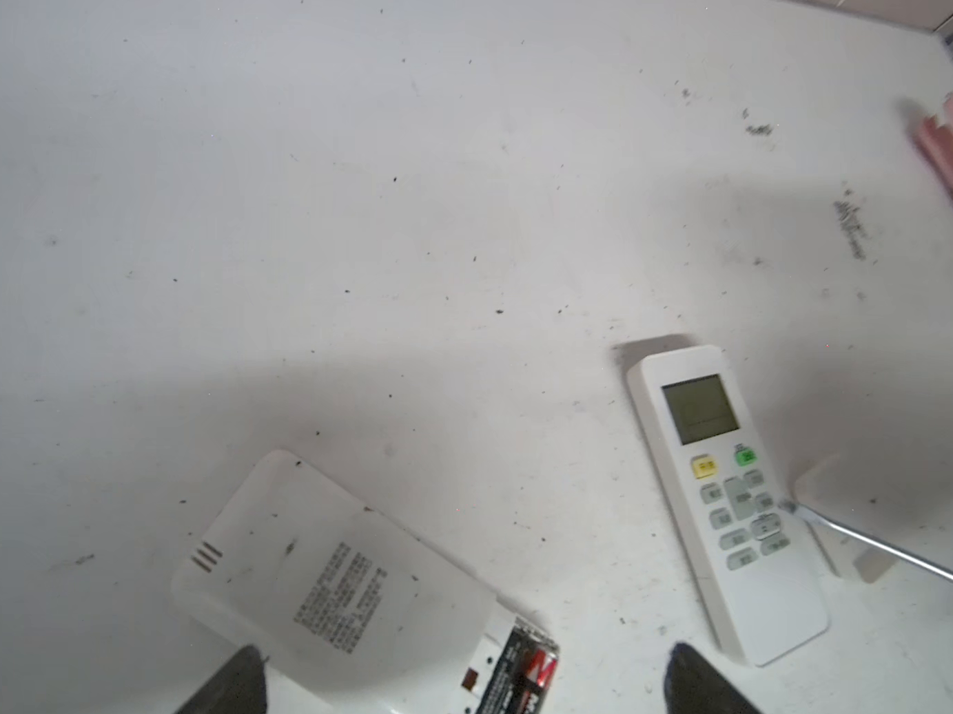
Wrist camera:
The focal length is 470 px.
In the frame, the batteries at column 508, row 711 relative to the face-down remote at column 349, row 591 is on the right.
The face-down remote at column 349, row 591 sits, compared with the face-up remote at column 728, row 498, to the left in the photo.
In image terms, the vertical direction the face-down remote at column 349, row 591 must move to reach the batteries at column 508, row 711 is down.
